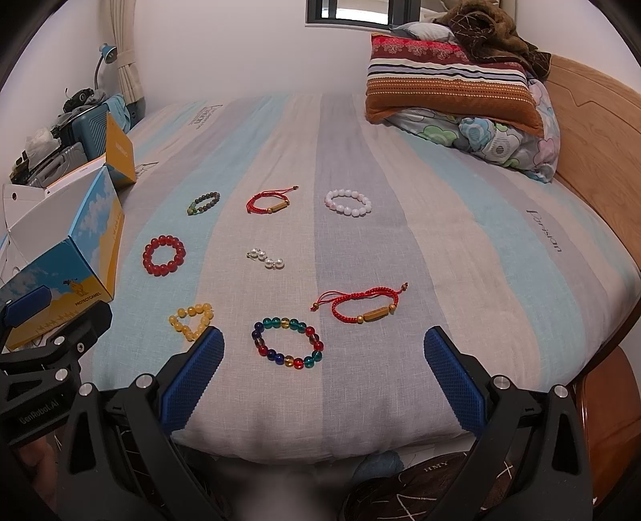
As for the spot at [338, 85] and the striped bed at [461, 256], the farther away is the spot at [338, 85].
Measured from the camera, the spot at [486, 93] is 529 millimeters away.
The estimated depth of the spot at [279, 228] from the camera is 349 millimeters.
Seen from the camera, the spot at [124, 301] lies at a depth of 247 millimeters.
distance from the striped bed at [461, 256] to the spot at [172, 77] is roughly 1550 millimeters
Measured point to point, the spot at [338, 85] and the spot at [404, 215] are 1036 millimeters apart.
